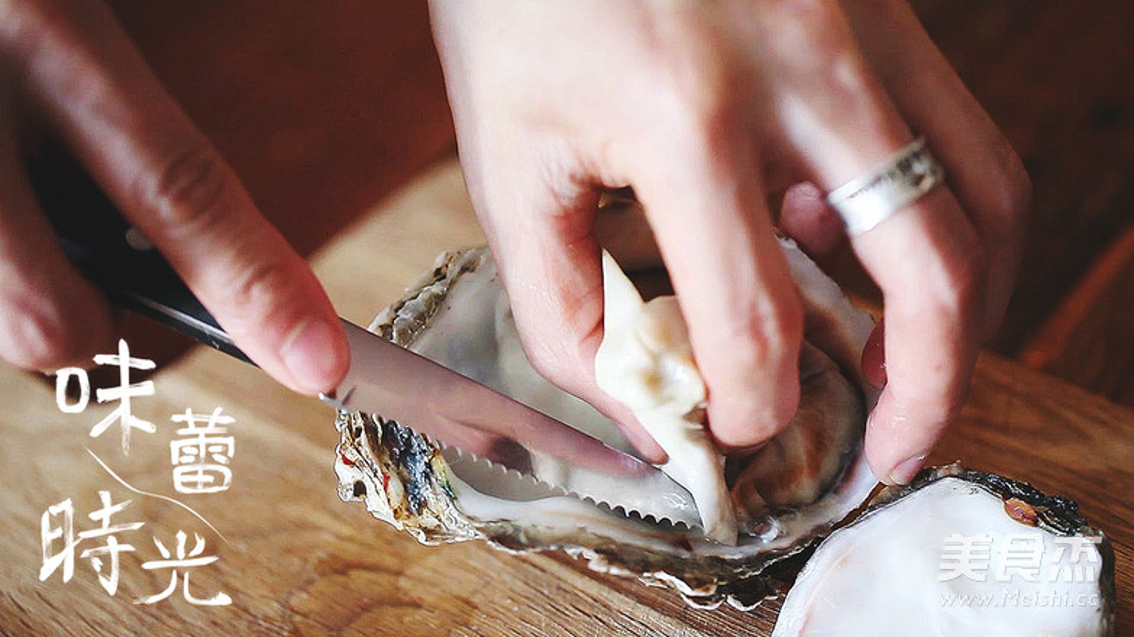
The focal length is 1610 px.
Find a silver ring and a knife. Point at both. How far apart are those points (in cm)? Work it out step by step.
Silver ring: pixel (887, 187), depth ~ 27.4 cm
Knife: pixel (370, 364), depth ~ 30.1 cm
Offset across the image ~ 9.6 cm
Depth offset = 30.1 - 27.4 = 2.7 cm
Straight-line distance = sqrt(offset across the image**2 + depth offset**2) = sqrt(9.6**2 + 2.7**2) = 10.0 cm
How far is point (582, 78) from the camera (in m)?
0.283
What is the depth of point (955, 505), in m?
0.313
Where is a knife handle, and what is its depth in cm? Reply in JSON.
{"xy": [118, 254], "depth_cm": 26.9}
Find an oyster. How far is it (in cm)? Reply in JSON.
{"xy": [587, 527], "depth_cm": 32.5}
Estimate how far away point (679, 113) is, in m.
0.271
